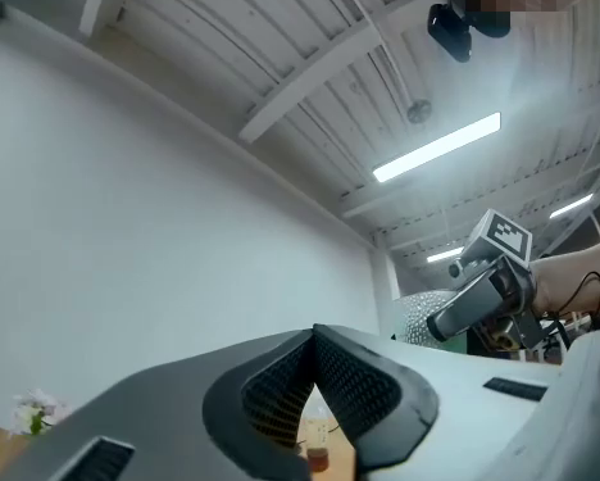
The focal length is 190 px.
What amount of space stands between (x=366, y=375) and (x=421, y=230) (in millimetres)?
3304

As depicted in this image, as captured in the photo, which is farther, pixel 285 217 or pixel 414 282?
pixel 414 282

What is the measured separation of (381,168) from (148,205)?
1.567 meters

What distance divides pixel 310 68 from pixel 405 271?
431.0cm

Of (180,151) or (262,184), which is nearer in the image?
(180,151)

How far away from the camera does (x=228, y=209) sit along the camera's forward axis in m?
1.357

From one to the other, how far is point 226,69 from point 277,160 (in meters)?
0.877

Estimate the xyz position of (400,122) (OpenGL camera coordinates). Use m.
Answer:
(0.898, 1.064, -1.422)

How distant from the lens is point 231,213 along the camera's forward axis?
1367mm

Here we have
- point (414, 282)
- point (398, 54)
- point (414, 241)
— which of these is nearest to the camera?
point (398, 54)

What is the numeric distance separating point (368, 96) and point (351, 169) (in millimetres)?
819

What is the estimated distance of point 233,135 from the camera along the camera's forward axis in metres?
1.399

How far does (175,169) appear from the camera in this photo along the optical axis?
1.126 meters

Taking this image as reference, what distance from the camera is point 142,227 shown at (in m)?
0.920

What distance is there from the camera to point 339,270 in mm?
2178

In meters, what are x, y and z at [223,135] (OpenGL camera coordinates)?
(-0.598, 0.797, -1.323)

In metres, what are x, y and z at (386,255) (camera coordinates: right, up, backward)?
(1.361, -0.257, -2.870)

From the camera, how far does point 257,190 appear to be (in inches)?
63.00

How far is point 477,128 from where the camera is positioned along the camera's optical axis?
34.71 inches

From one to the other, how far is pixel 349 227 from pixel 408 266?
264.1 centimetres

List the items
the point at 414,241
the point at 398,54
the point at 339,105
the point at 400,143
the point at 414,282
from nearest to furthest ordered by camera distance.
the point at 398,54
the point at 339,105
the point at 400,143
the point at 414,241
the point at 414,282

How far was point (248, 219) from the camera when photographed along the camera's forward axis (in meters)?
1.462
